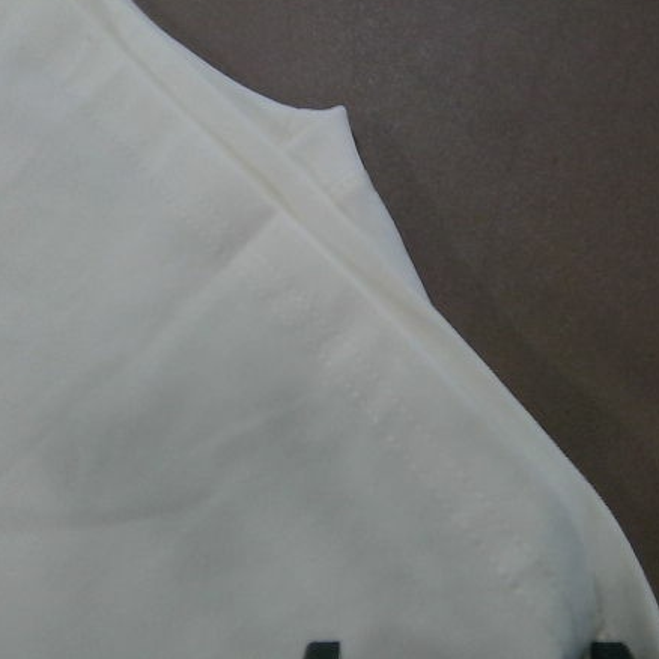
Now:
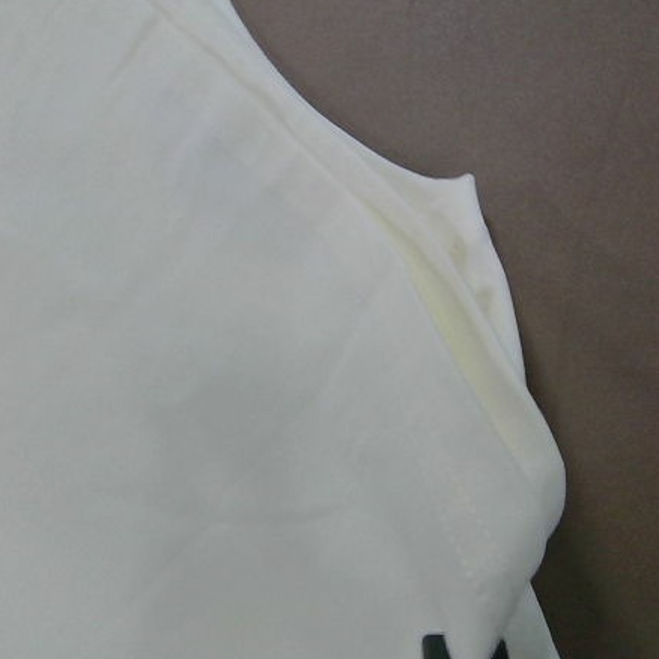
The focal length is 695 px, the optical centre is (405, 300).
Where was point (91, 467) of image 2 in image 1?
out of view
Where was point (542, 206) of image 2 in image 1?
[438, 184]
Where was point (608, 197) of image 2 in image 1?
[541, 172]
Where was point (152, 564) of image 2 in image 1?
out of view
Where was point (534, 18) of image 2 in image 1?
out of view
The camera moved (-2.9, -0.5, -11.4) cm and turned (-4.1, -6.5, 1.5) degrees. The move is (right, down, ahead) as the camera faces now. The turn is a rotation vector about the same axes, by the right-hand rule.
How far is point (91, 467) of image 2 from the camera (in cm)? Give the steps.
Same point in image 1: out of view, so can't triangulate
Depth by eye ≈ 31.4 cm
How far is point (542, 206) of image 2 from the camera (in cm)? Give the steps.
Same point in image 1: (438, 184)
Lens distortion: small
With the camera's turn undone = (438, 184) rotated by (4.1, 6.5, -1.5) degrees = (515, 129)
Shift in y = 129 - 206 = -77 px
Pixels from centre = 129 - 300 = -171 px
Depth = (focal length × move down - pixels from centre × move ahead) / shift = (695 × (-0.5) - (-171) × (-11.4)) / (-77) = (-347.5 - 1949.4) / (-77) = -2296.9 / (-77) = 29.8 cm
